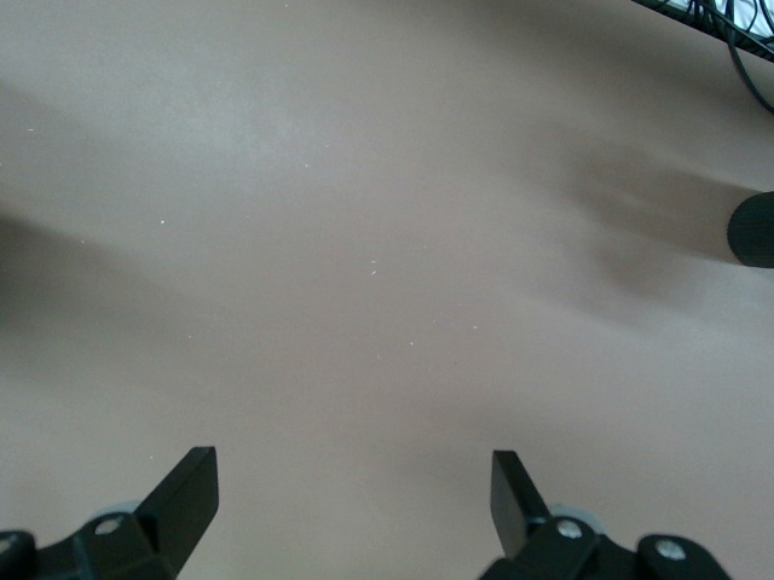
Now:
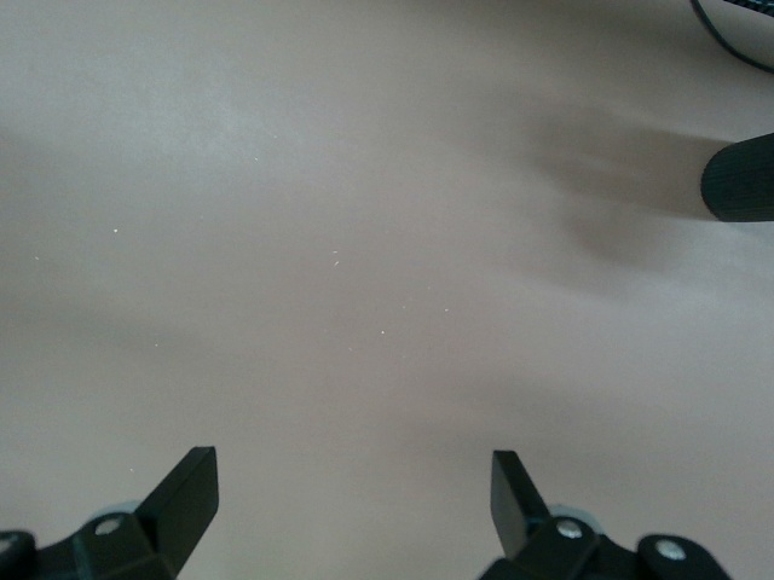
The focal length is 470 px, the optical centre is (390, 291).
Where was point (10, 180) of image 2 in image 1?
[66, 164]
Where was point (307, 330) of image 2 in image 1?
[338, 335]
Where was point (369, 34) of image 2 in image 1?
[426, 58]
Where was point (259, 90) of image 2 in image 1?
[316, 100]
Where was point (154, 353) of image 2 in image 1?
[186, 344]
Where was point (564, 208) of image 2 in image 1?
[595, 239]
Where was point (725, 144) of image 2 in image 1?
[753, 193]
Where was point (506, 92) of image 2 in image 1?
[550, 124]
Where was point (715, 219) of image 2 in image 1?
[739, 263]
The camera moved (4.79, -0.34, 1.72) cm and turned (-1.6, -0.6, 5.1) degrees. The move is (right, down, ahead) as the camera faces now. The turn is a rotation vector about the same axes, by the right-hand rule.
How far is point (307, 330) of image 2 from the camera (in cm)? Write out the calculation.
Match in image 1: (338, 335)
Lens distortion: small
Corrected for the turn = (338, 335) rotated by (1.6, 0.6, -5.1) degrees = (347, 326)
Parallax in x = 347 − 307 = 40 px
Pixels from centre = 347 − 390 = -43 px
Depth = (focal length × move right − pixels from centre × move ahead) / parallax = (470 × 4.79 − (-43) × 1.72) / 40 = (2251.3 − (-73.96)) / 40 = 2325.26 / 40 = 58.1 cm
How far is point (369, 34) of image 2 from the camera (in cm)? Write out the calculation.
Match in image 1: (426, 58)
Lens distortion: small
Corrected for the turn = (426, 58) rotated by (1.6, 0.6, -5.1) degrees = (410, 39)
Parallax in x = 410 − 369 = 41 px
Pixels from centre = 410 − 390 = 20 px
Depth = (focal length × move right − pixels from centre × move ahead) / parallax = (470 × 4.79 − 20 × 1.72) / 41 = (2251.3 − 34.4) / 41 = 2216.9 / 41 = 54.1 cm
